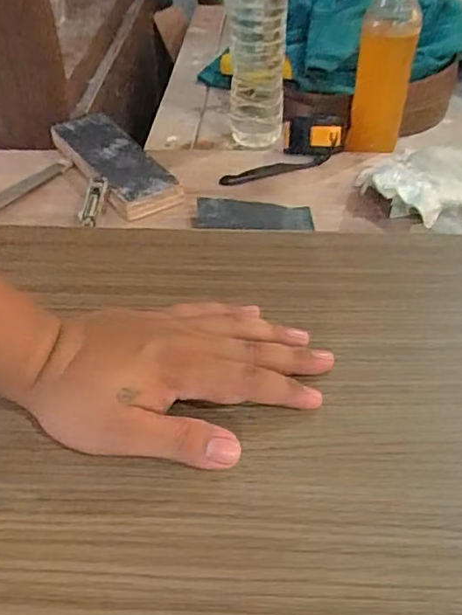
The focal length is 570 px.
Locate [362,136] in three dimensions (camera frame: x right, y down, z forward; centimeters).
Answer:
(13.7, -17.6, 61.4)

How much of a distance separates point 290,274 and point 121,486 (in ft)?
0.646

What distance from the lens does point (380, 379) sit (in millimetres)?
348

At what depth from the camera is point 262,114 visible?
628 mm

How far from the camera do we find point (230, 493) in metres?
0.293

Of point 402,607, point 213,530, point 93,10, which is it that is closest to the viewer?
point 402,607

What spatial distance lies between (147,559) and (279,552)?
0.065 meters

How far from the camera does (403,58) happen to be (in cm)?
55.2

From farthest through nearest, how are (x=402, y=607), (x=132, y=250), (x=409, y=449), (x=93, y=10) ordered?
(x=93, y=10) → (x=132, y=250) → (x=409, y=449) → (x=402, y=607)

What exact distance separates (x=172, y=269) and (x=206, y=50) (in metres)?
0.501

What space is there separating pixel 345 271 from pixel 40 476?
0.248 metres

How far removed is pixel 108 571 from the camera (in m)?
0.265

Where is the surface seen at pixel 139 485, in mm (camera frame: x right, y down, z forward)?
(-49, 95, 298)

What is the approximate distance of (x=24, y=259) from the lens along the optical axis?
0.437 meters

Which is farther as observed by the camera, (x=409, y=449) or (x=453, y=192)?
(x=453, y=192)

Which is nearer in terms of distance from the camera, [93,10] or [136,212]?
[136,212]

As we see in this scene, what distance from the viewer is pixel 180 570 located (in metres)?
0.265

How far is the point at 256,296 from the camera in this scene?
0.402 m

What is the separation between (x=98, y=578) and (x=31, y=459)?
81mm

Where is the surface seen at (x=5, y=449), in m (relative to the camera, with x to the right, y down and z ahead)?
(-0.126, 0.080, 0.315)

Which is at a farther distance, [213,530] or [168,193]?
[168,193]

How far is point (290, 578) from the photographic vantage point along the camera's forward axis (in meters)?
0.261

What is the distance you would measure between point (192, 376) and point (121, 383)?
0.038 metres
